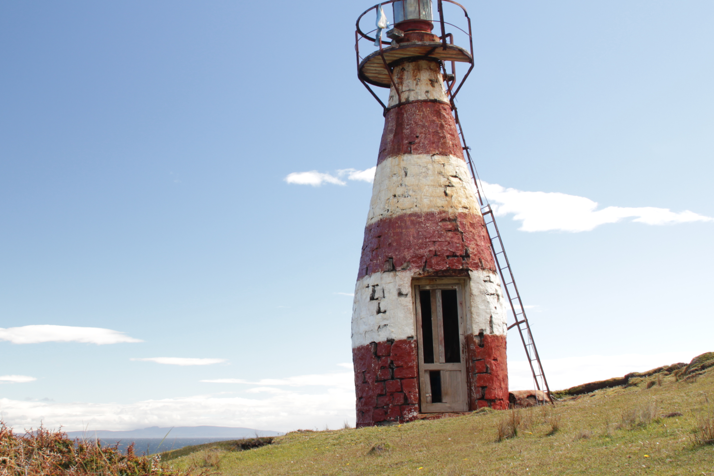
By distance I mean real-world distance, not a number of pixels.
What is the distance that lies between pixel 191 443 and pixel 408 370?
792 centimetres

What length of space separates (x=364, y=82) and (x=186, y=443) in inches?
432

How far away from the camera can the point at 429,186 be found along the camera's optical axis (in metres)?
16.4

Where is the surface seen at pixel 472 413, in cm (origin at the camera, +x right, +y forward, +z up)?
(215, 1388, -330)

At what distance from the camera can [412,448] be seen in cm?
1068

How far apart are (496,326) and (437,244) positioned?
86.3 inches

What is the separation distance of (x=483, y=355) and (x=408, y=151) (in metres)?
4.83

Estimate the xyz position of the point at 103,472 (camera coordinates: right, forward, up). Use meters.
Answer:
(-1.77, 4.91, -1.64)

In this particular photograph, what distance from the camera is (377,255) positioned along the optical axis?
16194 millimetres

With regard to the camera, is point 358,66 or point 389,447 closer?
point 389,447

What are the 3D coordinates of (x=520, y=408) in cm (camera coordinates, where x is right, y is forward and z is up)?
(294, 1351, -311)

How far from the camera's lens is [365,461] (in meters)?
10.1

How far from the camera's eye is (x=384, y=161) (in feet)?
55.6

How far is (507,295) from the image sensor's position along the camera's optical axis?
55.4ft

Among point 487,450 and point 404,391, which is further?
point 404,391

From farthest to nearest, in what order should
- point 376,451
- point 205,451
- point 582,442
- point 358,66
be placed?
point 358,66 > point 205,451 > point 376,451 > point 582,442

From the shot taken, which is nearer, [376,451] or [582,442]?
[582,442]

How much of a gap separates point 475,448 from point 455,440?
1.12 meters

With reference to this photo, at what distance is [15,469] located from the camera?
4610 millimetres

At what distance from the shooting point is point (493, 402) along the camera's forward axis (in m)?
15.5

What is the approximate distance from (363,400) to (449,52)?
8.25 metres

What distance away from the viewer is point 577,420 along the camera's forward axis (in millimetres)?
10819

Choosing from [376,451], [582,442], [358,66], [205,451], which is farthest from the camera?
[358,66]
